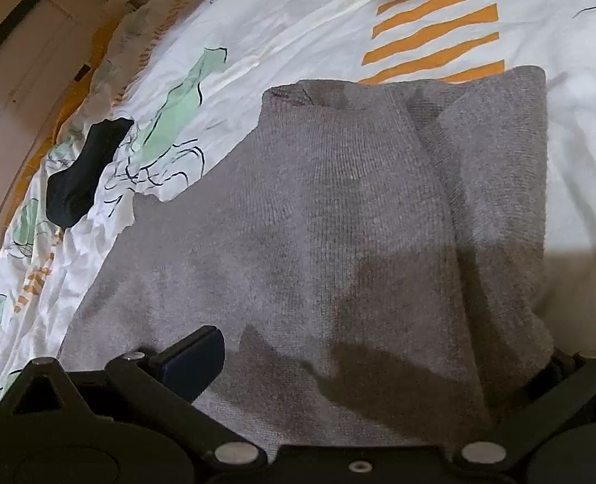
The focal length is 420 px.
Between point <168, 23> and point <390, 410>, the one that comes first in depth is point <390, 410>.
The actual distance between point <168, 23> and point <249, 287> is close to 113.0 centimetres.
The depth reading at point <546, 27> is 15.5 centimetres.
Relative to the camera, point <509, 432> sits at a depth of 5.7 centimetres.
